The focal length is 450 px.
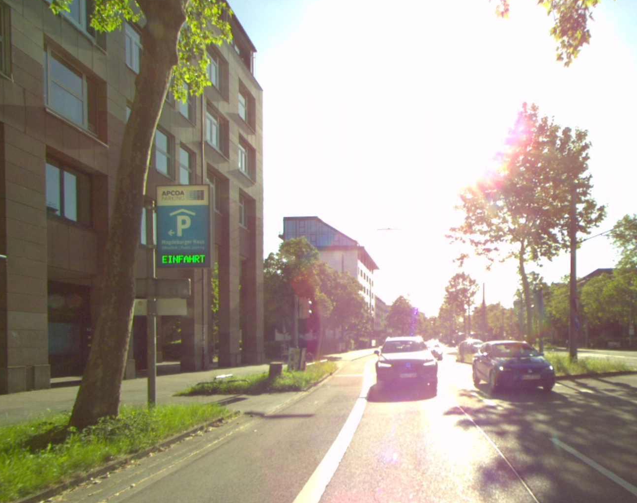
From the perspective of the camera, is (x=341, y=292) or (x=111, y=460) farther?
(x=341, y=292)

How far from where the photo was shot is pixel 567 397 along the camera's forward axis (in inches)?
406

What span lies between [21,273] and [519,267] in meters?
21.6

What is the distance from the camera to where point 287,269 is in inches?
1598

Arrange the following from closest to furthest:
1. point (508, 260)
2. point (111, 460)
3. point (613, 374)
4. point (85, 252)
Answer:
1. point (111, 460)
2. point (613, 374)
3. point (85, 252)
4. point (508, 260)

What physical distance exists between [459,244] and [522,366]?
13668 mm

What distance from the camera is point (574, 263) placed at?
55.7 ft

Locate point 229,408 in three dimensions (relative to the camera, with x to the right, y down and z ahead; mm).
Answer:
(-2102, 3852, 11085)

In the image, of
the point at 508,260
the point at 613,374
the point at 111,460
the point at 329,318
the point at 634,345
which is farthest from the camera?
the point at 634,345

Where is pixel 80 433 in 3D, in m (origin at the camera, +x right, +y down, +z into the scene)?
(-3.24, 2.57, 6.69)

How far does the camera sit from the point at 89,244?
17.7 meters

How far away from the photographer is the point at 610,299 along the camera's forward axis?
54.0 meters

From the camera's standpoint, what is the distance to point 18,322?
14164mm

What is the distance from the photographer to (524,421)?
7716 mm

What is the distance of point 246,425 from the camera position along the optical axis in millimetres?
9095

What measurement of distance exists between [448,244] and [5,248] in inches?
740

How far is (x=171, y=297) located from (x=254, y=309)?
69.6ft

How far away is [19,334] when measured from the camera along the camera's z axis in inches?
555

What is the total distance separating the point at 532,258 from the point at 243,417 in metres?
21.8

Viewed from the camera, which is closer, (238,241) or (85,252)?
(85,252)

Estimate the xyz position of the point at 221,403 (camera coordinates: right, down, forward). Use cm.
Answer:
(-248, 404, 1215)

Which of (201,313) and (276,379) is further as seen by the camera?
(201,313)

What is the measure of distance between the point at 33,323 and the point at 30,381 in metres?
1.66
